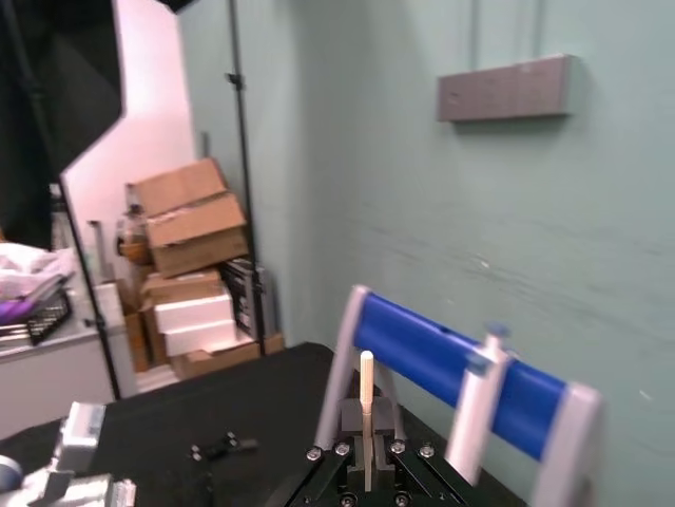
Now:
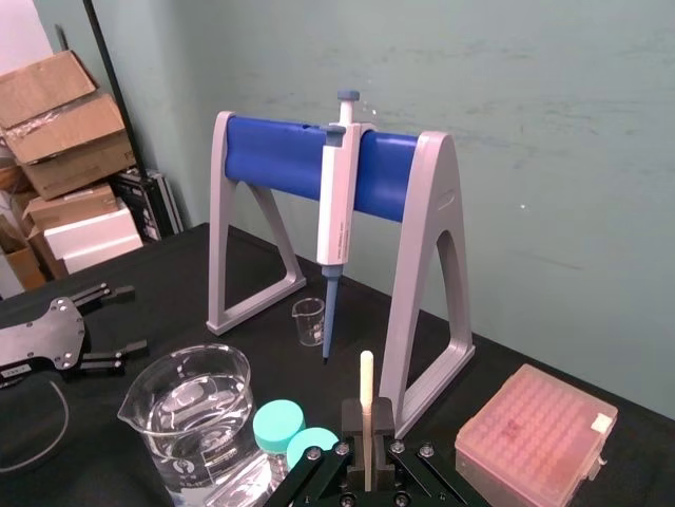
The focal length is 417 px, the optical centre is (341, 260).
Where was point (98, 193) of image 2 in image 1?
[207, 278]
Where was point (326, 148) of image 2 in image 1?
[470, 374]
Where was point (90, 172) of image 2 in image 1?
[204, 258]
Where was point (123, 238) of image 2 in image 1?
[221, 321]
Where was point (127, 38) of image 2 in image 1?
[259, 153]
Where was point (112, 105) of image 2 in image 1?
[234, 204]
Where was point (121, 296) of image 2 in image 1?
[247, 450]
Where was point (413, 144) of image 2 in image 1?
[559, 390]
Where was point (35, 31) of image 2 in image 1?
[185, 134]
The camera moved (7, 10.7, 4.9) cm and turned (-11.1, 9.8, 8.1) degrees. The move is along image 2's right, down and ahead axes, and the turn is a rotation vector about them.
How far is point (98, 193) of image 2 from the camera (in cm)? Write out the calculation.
Match in image 1: (207, 278)
Lens distortion: small
Without the rotation = (207, 278) rotated by (11.1, -9.8, -8.1) degrees = (120, 221)
Disparity in y = 221 − 193 = 28 px
Pixels from centre = 221 − 260 = -39 px
Depth = (focal length × move down − pixels from centre × move ahead) / disparity = (417 × 10.7 − (-39) × 4.9) / 28 = (4461.9 − (-191.1)) / 28 = 4653 / 28 = 166.2 cm
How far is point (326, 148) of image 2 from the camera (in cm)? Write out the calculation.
Match in image 1: (470, 374)
Lens distortion: small
Without the rotation = (470, 374) rotated by (11.1, -9.8, -8.1) degrees = (401, 275)
Disparity in y = 275 − 148 = 127 px
Pixels from centre = 275 − 260 = 15 px
Depth = (focal length × move down − pixels from centre × move ahead) / disparity = (417 × 10.7 − 15 × 4.9) / 127 = (4461.9 − 73.5) / 127 = 4388.4 / 127 = 34.6 cm
